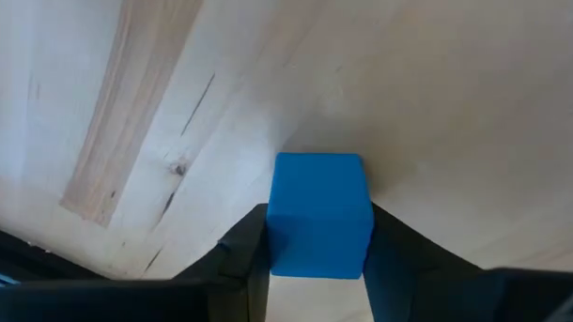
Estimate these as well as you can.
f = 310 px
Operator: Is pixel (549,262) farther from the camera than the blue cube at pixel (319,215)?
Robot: Yes.
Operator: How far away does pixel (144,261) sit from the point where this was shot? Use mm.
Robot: Approximately 162 mm.
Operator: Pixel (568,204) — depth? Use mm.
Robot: Approximately 101 mm.
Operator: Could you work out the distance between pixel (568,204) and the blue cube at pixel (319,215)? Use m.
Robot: Approximately 0.087 m.
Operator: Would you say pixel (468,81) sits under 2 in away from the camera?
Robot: No.
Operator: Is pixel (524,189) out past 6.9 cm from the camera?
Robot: Yes.
